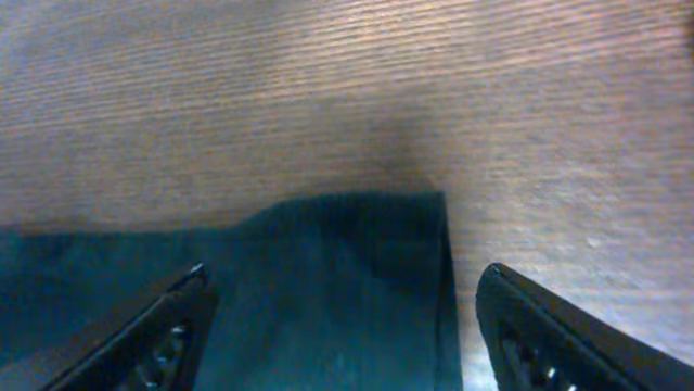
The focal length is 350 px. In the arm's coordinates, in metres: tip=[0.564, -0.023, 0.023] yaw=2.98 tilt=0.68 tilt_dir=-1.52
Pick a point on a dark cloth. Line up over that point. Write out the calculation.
Dark cloth: pixel (331, 269)
Spot straight below the gripper: (356, 314)
Gap right in the image ~ -0.008 m
Gap up in the image ~ 0.015 m
Image right, in the arm's axes = (cos(yaw), sin(yaw)) = (cos(2.98), sin(2.98)) = (-0.987, 0.161)
Image up, in the arm's axes = (-sin(yaw), cos(yaw)) = (-0.161, -0.987)
Move = gap right * image right + gap up * image up = -0.008 * (-0.987, 0.161) + 0.015 * (-0.161, -0.987) = (0.005, -0.016) m
New position = tip + move = (0.564, -0.023) + (0.005, -0.016) = (0.569, -0.039) m
Length of the move = sqrt(0.005**2 + (-0.016)**2) = 0.017 m
Lined up before the move (within 0.02 m)? 0.017 < 0.02, so yes
